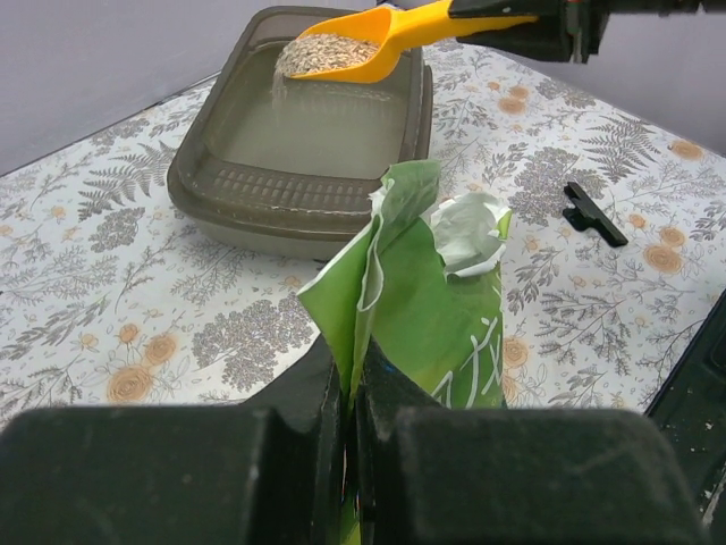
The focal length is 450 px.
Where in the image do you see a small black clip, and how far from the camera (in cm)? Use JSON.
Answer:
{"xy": [593, 212], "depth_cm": 51.2}

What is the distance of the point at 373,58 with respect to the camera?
37.2 centimetres

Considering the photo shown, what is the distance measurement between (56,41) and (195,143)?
0.276 metres

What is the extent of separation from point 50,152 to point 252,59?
306mm

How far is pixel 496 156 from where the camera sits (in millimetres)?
583

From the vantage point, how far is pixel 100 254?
1.589ft

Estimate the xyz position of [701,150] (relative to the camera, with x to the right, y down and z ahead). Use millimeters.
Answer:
(472, -171, 596)

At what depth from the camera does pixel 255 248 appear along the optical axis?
0.465 metres

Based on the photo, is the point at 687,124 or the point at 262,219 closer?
the point at 262,219

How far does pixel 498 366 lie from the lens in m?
0.215

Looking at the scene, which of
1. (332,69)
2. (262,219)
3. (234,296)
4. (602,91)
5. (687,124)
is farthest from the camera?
(602,91)

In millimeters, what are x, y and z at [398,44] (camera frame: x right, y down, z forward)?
(36, -189, 361)

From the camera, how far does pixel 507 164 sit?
576mm

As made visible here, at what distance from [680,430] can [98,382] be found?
514 millimetres

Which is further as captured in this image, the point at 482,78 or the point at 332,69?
the point at 482,78

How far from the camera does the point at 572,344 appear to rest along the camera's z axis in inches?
16.70

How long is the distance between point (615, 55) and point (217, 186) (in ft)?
2.033

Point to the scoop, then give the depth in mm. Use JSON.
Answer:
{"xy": [374, 40], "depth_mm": 384}

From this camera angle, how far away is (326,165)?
55.8 centimetres
